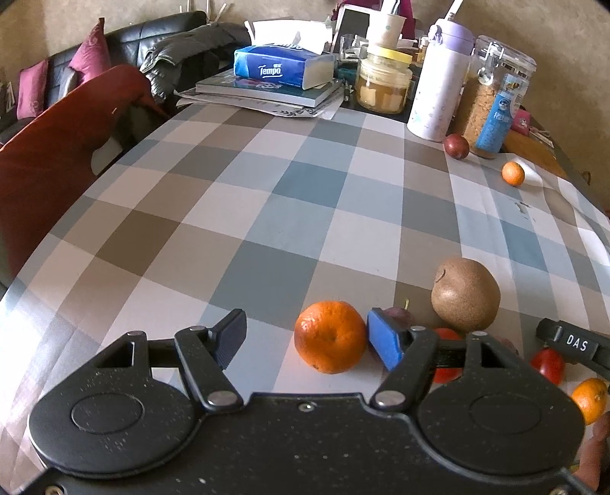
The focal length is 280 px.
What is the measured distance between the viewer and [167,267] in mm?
205

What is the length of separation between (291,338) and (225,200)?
148 mm

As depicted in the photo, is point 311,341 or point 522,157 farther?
point 522,157

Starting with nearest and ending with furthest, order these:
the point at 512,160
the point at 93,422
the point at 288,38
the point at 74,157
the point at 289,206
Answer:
the point at 93,422 → the point at 289,206 → the point at 74,157 → the point at 512,160 → the point at 288,38

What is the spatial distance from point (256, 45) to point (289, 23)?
0.246 feet

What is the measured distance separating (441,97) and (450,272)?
288mm

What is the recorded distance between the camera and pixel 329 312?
0.506 ft

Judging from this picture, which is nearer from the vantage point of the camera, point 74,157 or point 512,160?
point 74,157

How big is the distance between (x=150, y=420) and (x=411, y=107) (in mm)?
524

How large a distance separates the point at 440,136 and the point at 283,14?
4.398ft

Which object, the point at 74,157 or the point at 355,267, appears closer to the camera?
the point at 355,267

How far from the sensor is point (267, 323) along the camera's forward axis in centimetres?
18.4

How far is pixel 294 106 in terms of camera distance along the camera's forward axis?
0.40 metres

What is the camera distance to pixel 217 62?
64.1 cm

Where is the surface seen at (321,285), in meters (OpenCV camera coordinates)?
(0.010, 0.027, 0.207)

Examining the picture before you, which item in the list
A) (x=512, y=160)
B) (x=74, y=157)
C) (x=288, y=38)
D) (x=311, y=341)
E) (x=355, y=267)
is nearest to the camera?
(x=311, y=341)

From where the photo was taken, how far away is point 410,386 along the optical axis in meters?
0.06

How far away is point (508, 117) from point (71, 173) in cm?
63.8

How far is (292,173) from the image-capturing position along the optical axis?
0.959 feet

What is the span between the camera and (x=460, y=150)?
1.099 feet

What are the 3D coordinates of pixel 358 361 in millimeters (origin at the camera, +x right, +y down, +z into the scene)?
(30, 66, 156)

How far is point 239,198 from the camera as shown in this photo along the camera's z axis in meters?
0.26

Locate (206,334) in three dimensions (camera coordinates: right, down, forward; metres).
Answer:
(-0.037, 0.032, 0.098)
